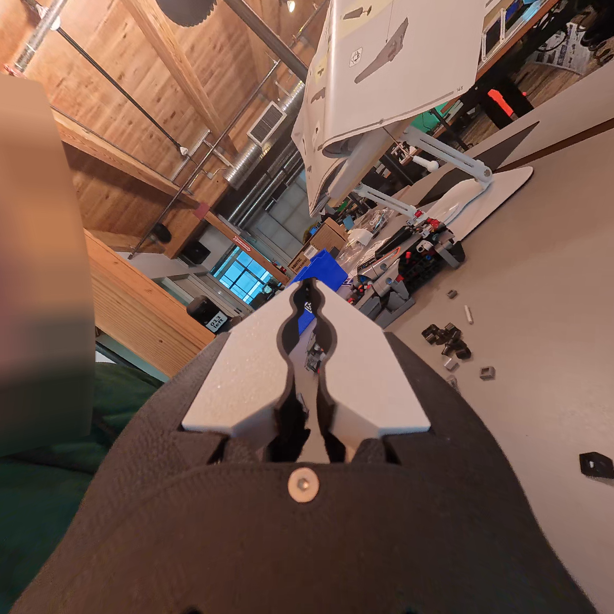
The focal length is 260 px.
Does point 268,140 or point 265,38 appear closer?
point 265,38

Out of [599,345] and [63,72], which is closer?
[599,345]

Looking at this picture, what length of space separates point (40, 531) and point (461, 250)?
51.1 cm

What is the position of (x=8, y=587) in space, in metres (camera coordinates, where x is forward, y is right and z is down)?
(0.217, -0.252, 0.237)

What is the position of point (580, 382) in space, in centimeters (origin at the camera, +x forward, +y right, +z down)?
(12.9, 13.7, 3.8)

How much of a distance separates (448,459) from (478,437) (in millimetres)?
11

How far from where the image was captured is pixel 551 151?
0.998ft

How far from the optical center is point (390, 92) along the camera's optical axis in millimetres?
264

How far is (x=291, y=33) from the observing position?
417.2cm

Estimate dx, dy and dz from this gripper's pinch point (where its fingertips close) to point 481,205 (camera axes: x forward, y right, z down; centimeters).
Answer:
(19.3, 23.3, -12.1)

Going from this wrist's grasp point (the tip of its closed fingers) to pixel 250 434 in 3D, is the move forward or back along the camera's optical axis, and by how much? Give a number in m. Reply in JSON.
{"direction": "back", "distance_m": 0.087}

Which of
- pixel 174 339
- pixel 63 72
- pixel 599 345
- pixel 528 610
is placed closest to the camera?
pixel 528 610

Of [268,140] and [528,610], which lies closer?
[528,610]

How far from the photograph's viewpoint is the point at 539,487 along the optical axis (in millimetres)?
115

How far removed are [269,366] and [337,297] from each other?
4.8cm

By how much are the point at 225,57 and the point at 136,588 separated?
5142mm

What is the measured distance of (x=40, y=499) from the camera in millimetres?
266

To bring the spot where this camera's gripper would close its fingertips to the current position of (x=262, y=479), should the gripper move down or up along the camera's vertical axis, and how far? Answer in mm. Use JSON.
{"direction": "down", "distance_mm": 48}

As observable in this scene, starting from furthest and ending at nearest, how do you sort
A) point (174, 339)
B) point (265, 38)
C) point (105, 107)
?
1. point (105, 107)
2. point (265, 38)
3. point (174, 339)

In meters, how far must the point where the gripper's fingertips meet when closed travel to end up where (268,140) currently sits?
5.396

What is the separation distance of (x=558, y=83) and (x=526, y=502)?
3.922m

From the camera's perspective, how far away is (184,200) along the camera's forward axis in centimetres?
469.9

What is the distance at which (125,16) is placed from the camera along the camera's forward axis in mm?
2369

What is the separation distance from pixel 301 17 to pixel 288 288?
19.705 feet

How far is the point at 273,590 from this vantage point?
0.038 m

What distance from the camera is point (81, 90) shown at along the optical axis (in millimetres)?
2496

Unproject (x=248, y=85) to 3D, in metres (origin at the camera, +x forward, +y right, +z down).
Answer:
(4.399, -0.991, -3.776)
